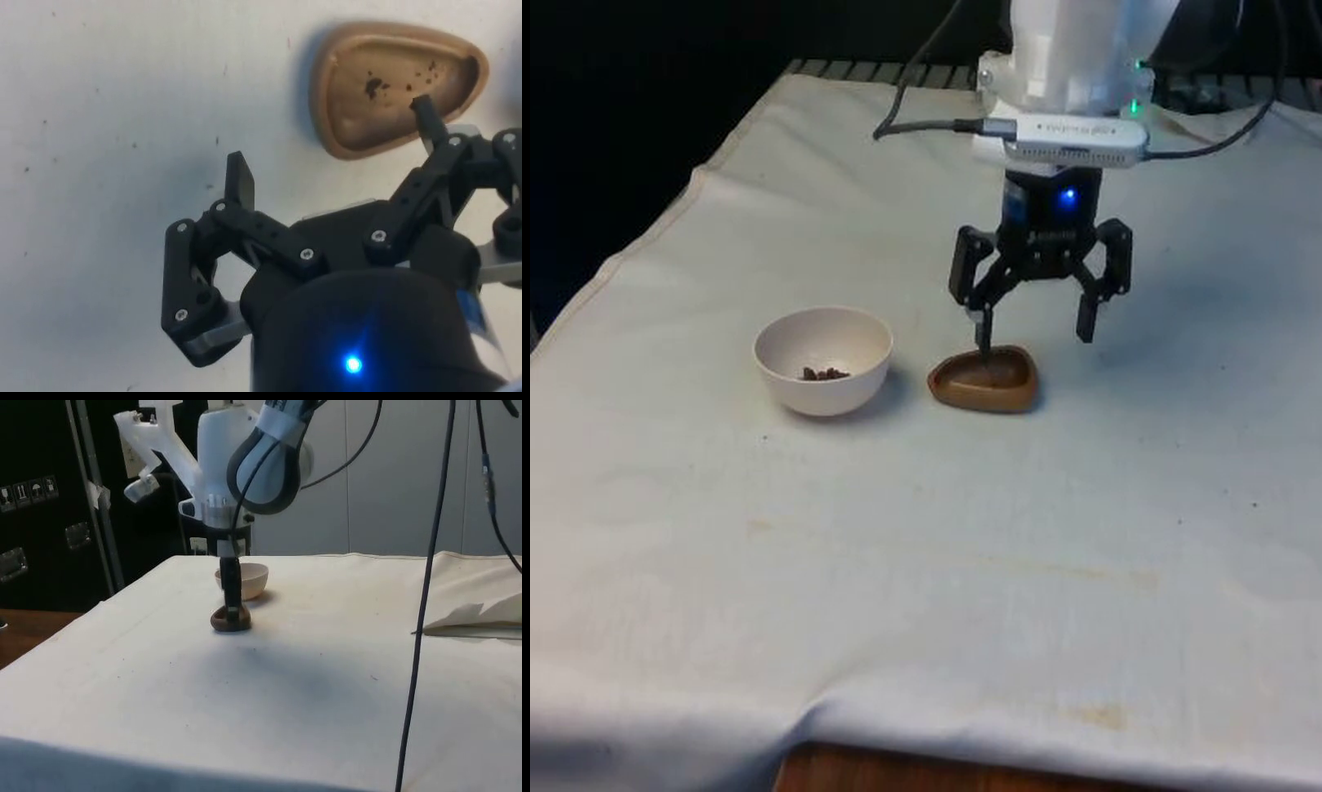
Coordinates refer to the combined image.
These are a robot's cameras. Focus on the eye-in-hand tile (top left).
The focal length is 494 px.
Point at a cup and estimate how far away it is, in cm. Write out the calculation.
Position in the image: (391, 86)
Edge pixels: (311, 90), (482, 90)
Apparent span = 482 − 311 = 171 px
Physical span ≈ 9.8 cm
Depth = focal length × physical span ÷ apparent span = 494 × 9.8 ÷ 171 = 28.3 cm
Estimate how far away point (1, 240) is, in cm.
33.0
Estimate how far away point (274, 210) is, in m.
0.331
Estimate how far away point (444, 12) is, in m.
0.264
